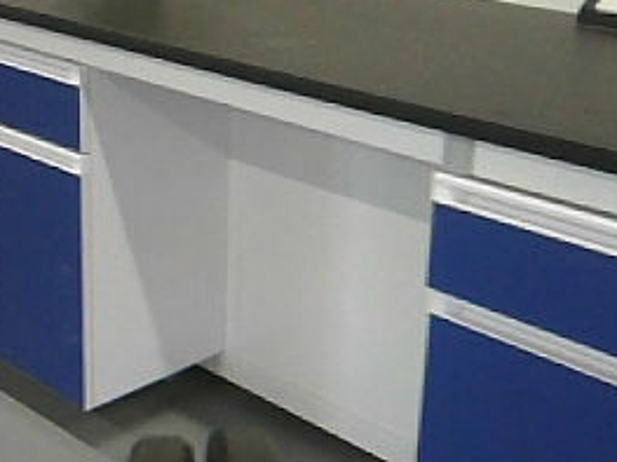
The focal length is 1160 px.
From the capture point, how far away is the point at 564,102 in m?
1.379

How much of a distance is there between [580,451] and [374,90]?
474mm

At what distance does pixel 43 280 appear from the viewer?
1944 mm

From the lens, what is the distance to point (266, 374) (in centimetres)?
215.7

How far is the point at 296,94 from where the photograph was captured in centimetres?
145.6

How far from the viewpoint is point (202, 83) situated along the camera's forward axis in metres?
1.562

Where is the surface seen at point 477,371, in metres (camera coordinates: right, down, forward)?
(0.195, 0.164, 1.385)

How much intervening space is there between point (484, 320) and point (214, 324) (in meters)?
0.880

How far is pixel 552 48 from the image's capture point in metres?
1.618

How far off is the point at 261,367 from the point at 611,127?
103.5 centimetres

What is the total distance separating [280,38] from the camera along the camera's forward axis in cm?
165.7

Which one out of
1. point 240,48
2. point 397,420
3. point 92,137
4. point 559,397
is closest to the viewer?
point 559,397

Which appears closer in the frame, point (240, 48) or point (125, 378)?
point (240, 48)

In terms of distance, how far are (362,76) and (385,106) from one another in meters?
0.105

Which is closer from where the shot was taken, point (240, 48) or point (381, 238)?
point (240, 48)

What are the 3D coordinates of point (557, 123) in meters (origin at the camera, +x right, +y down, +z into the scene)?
(0.268, -0.118, 1.297)

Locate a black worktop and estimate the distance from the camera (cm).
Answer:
(416,38), 167.6 cm

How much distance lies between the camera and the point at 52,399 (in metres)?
2.116
